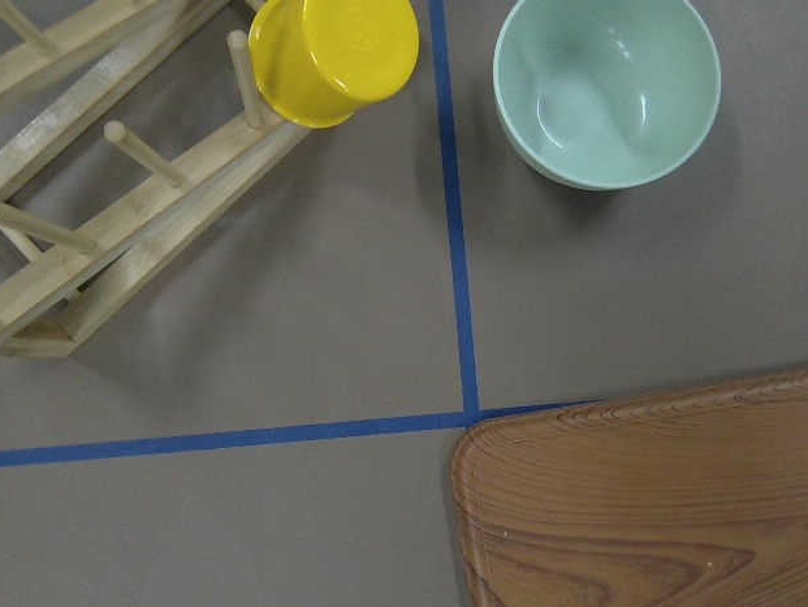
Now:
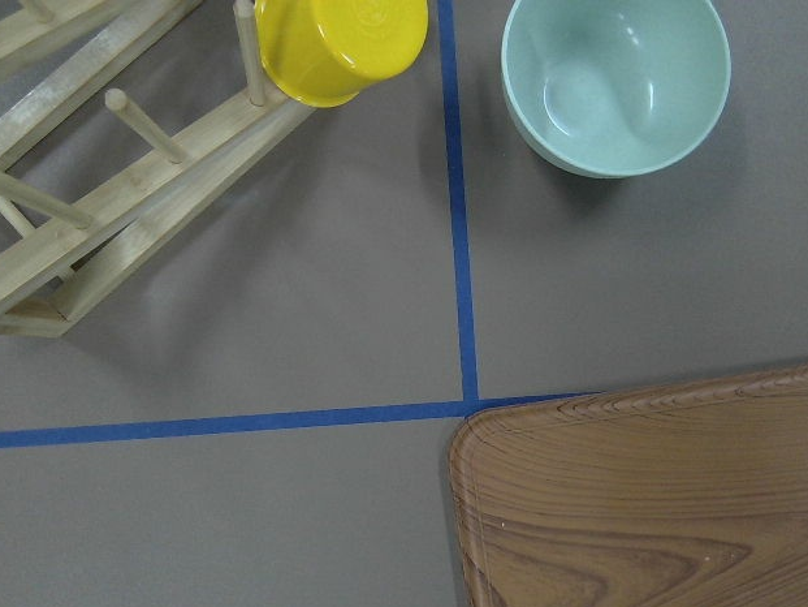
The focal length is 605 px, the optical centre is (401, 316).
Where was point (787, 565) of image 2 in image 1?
[791, 570]
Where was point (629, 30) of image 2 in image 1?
[619, 44]
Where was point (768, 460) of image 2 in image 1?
[768, 465]
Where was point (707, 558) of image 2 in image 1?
[709, 563]
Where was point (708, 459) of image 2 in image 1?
[708, 465]
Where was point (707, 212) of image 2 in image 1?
[702, 220]
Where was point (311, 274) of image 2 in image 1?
[311, 290]
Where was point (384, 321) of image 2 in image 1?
[384, 334]
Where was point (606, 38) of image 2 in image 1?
[598, 51]
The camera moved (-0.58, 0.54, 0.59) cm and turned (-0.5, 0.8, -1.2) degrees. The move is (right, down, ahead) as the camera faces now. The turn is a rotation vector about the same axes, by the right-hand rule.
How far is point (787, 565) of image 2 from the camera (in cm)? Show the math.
In image 1: (791, 570)
Lens distortion: small
With the camera's turn undone = (791, 570) rotated by (0.5, -0.8, 1.2) degrees = (772, 570)
Parallax in x = 772 - 787 = -15 px
Pixels from centre = 772 - 401 = 371 px
Depth = (focal length * move right - pixels from centre * move ahead) / parallax = (605 * (-0.58) - 371 * 0.59) / (-15) = (-350.9 - 218.89) / (-15) = -569.79 / (-15) = 38.0 cm
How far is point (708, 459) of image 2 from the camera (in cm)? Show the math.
In image 1: (708, 465)
Lens distortion: small
With the camera's turn undone = (708, 465) rotated by (0.5, -0.8, 1.2) degrees = (694, 465)
Parallax in x = 694 - 708 = -14 px
Pixels from centre = 694 - 401 = 293 px
Depth = (focal length * move right - pixels from centre * move ahead) / parallax = (605 * (-0.58) - 293 * 0.59) / (-14) = (-350.9 - 172.87) / (-14) = -523.77 / (-14) = 37.4 cm
